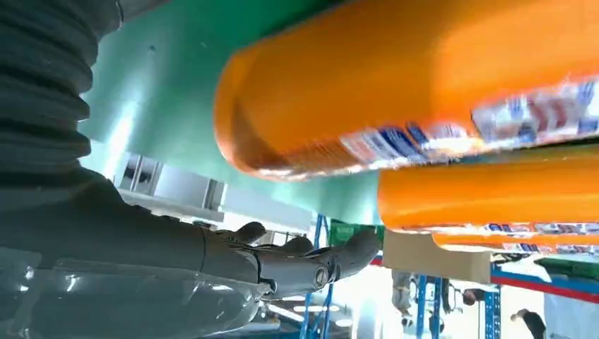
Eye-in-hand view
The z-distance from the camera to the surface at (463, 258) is 27 in.
